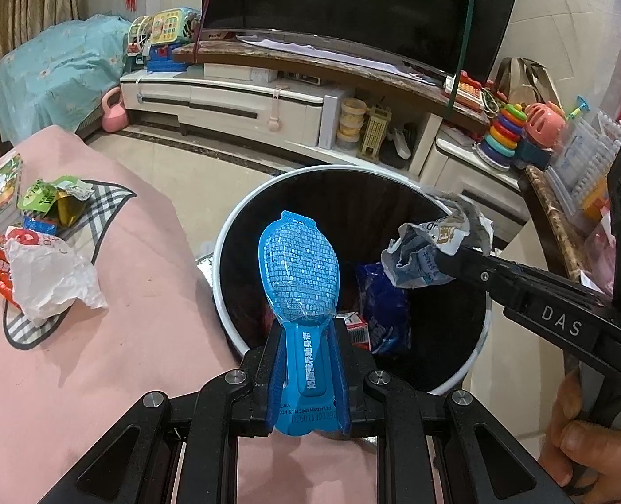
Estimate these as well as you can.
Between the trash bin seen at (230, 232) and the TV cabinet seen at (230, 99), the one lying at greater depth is the TV cabinet.
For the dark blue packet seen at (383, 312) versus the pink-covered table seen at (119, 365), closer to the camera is the pink-covered table.
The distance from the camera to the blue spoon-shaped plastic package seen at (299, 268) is 11.9 centimeters.
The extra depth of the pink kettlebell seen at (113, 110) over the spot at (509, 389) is 63.5 centimeters.
